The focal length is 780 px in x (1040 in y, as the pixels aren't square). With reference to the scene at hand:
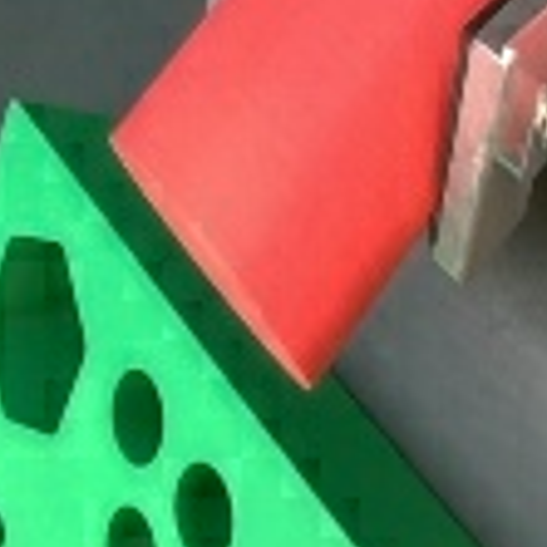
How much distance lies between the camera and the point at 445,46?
0.424 ft

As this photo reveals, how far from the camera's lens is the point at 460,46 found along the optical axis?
119mm

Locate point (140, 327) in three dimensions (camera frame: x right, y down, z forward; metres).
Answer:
(-0.039, 0.012, 0.232)

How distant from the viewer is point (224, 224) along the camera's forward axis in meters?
0.119

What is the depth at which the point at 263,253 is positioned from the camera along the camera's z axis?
11.9 centimetres

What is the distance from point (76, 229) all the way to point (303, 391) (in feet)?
0.270

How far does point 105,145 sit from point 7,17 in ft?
0.340

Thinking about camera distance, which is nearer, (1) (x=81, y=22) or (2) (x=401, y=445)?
(2) (x=401, y=445)

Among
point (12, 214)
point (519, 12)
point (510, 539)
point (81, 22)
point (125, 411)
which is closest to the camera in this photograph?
point (519, 12)

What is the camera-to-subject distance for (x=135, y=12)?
30.1 centimetres

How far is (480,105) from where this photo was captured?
0.375 ft

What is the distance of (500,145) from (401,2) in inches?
0.98

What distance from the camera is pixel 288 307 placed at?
12.1cm

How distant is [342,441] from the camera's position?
0.223 metres

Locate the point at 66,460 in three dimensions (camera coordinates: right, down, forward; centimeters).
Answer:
(-6.7, 4.5, 25.2)

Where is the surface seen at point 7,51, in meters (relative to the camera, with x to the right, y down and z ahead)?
(-0.118, -0.074, 0.347)

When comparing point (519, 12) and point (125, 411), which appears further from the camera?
point (125, 411)

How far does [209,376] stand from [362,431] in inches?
1.95

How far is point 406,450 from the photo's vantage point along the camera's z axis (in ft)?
0.775

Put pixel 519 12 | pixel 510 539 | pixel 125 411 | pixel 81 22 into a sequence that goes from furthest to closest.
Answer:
pixel 81 22
pixel 125 411
pixel 510 539
pixel 519 12

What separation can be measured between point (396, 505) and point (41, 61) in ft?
0.700

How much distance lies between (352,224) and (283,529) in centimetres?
9.8

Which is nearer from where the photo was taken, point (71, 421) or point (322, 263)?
point (322, 263)
